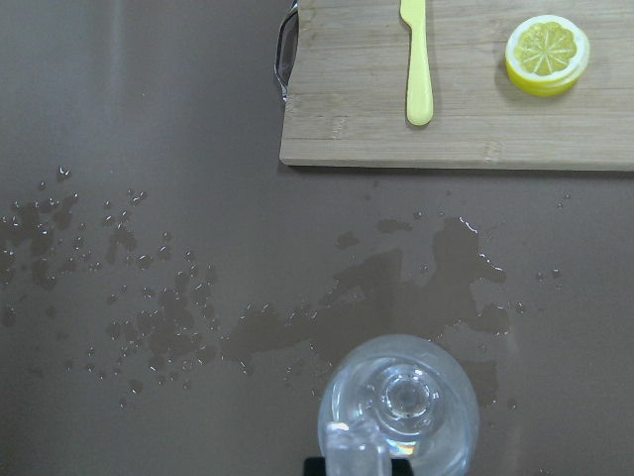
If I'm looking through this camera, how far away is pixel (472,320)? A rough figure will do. 37 cm
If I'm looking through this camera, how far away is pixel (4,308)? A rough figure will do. 48 cm
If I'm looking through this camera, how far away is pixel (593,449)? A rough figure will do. 33 cm
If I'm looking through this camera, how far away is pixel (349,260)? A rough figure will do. 41 cm
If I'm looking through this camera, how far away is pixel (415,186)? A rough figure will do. 40 cm
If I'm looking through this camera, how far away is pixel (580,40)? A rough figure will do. 36 cm
